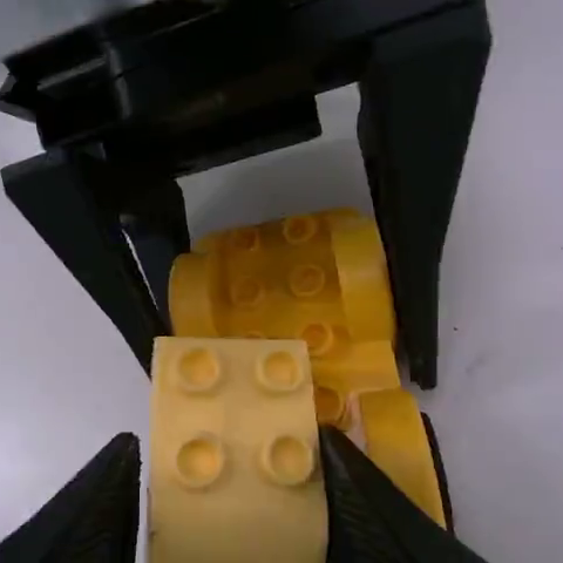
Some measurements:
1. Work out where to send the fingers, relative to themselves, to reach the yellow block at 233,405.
right 0.1 cm / up 1.5 cm / back 0.3 cm
